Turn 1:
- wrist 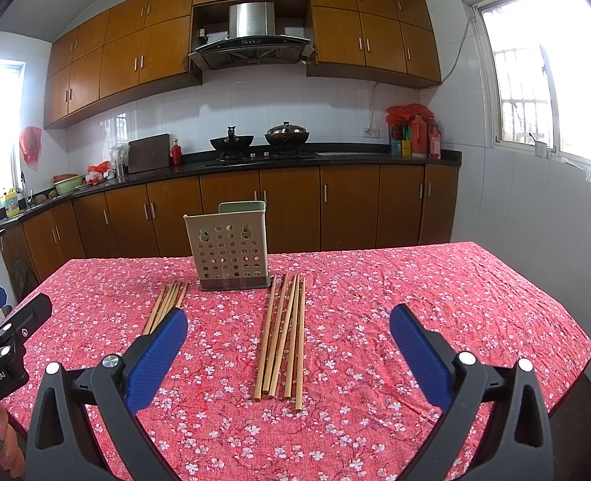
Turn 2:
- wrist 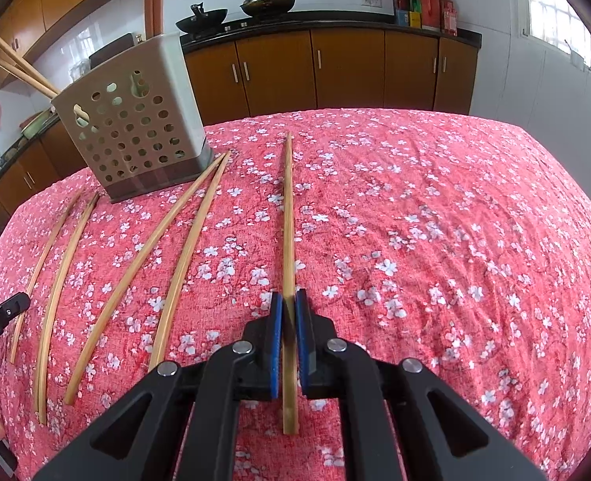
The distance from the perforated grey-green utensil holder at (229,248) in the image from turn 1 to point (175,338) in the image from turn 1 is 1.0 ft.
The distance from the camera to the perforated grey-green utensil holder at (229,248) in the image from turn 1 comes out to 1.3 ft.
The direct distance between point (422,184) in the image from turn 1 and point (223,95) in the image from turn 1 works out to 5.6 ft.
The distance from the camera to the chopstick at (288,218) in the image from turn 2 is 0.6 ft.
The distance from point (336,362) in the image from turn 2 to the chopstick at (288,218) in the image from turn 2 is 0.4 ft.
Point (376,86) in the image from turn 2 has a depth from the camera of 3.8 ft.
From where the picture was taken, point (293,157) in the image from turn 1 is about 5.1 ft away.
